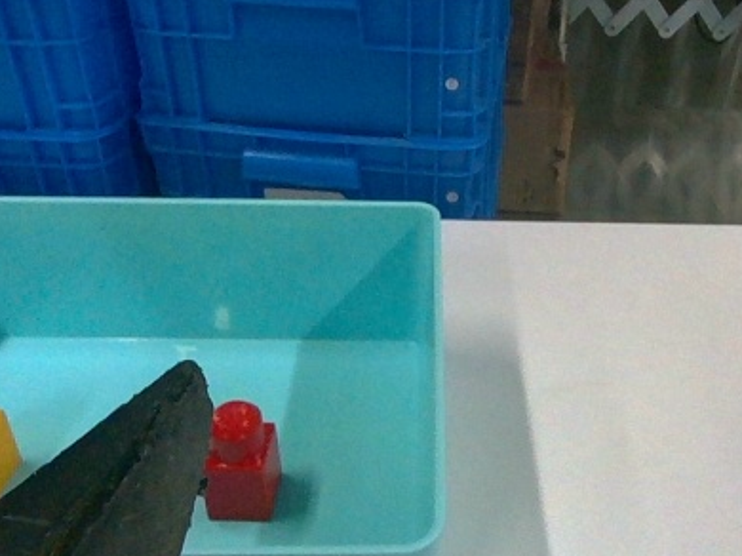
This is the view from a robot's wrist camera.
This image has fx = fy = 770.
gripper cam: up or down to line up with the red block at (242, 461)?

down

Tell me the gap between the fingertips and the blue box at (438, 377).

8.5 inches

Before grasping the red block at (242, 461), should you move the gripper right? Reply YES or NO.

NO

what's the forward distance to the red block at (242, 461) from the fingertips along the gripper's axis

6.6 inches

